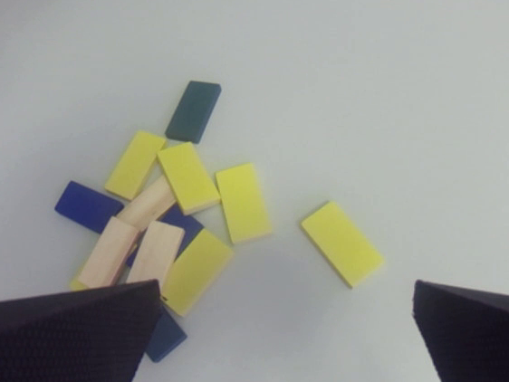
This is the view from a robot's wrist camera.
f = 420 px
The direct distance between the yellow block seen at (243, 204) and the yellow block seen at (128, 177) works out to 7.0 cm.
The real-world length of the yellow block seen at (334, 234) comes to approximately 4.1 cm.
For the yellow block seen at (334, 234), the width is 2.1 cm.
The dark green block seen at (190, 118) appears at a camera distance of 23.9 cm.
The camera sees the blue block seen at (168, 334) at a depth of 18.2 cm.
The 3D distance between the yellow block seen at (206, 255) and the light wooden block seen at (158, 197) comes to 4.5 cm.
